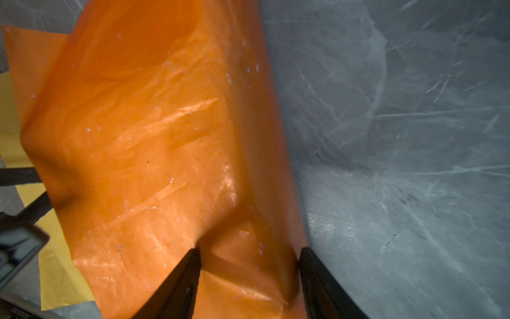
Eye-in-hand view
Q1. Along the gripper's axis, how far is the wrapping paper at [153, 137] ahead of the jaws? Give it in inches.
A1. 0.7 in

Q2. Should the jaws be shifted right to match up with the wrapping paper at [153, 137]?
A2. No

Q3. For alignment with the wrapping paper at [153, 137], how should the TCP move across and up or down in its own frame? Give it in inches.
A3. Left by 1.8 in, up by 2.2 in

